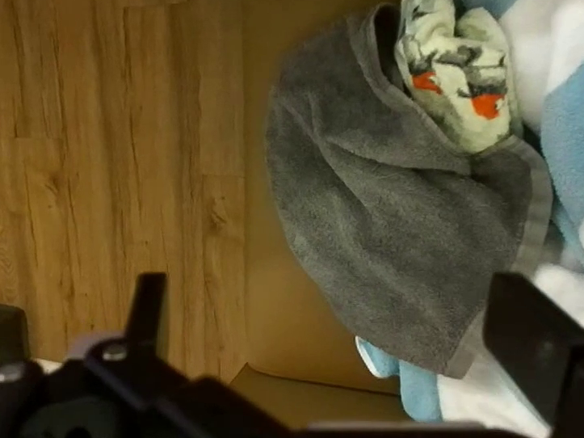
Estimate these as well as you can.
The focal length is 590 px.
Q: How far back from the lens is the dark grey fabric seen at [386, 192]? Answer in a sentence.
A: The z-distance from the camera to the dark grey fabric seen at [386, 192] is 56.4 centimetres.
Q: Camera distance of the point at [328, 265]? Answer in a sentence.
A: The distance between the camera and the point at [328, 265] comes out to 61.6 centimetres.
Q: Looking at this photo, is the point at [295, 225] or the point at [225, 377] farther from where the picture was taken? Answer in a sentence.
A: Ranking the point at [295, 225] and the point at [225, 377] by depth, the farther comes out as the point at [225, 377].
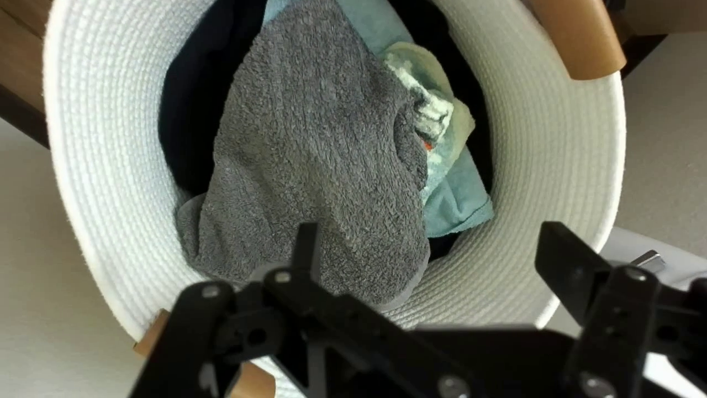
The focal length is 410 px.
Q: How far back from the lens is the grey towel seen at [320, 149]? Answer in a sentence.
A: The z-distance from the camera to the grey towel seen at [320, 149] is 30.7 centimetres.
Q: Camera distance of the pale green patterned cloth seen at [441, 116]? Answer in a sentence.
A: The distance between the camera and the pale green patterned cloth seen at [441, 116] comes out to 34.8 centimetres.
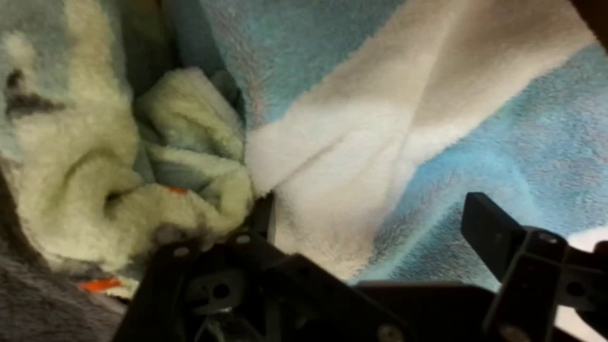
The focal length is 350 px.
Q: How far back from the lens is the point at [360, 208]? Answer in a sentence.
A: The z-distance from the camera to the point at [360, 208] is 16.7 centimetres.
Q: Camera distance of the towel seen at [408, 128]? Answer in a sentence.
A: The distance between the camera and the towel seen at [408, 128] comes out to 16.7 centimetres.
